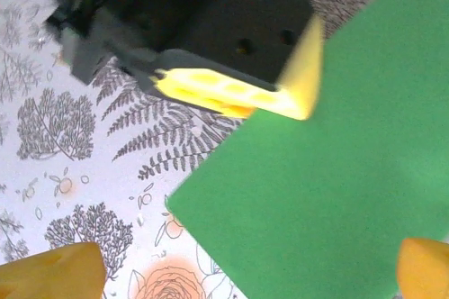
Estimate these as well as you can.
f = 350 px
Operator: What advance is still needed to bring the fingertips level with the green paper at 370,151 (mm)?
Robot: 52 millimetres
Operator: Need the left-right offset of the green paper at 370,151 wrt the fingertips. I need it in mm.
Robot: 48 millimetres to the right
